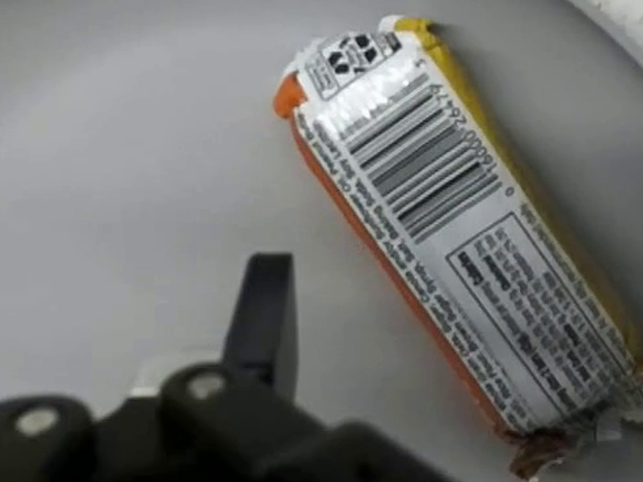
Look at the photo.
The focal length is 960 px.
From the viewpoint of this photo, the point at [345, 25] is 9.2 in away.
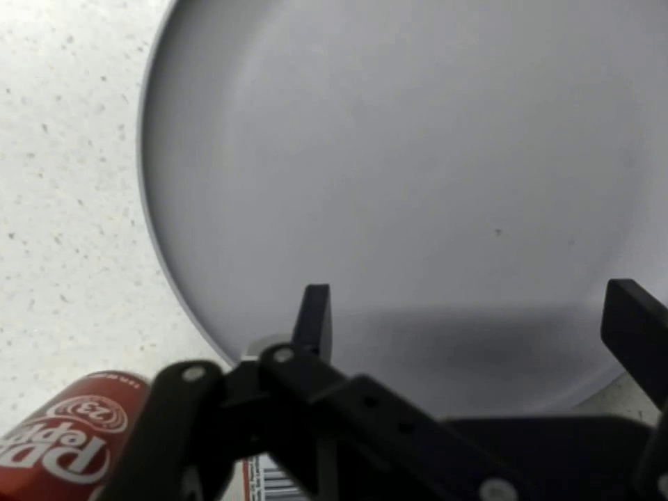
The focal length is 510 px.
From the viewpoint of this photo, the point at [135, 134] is 8.9 in away.
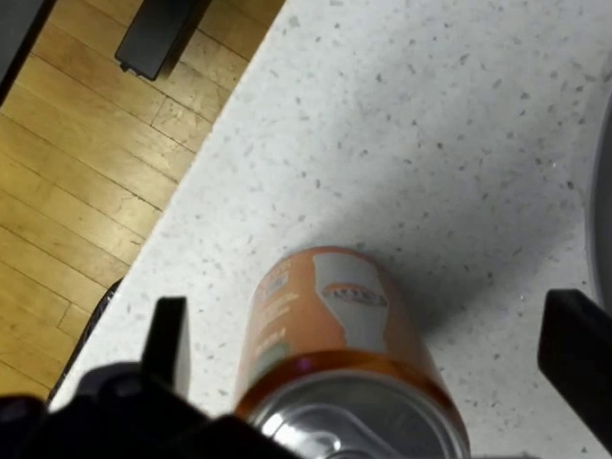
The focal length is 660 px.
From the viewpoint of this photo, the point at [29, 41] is 12.0 in away.
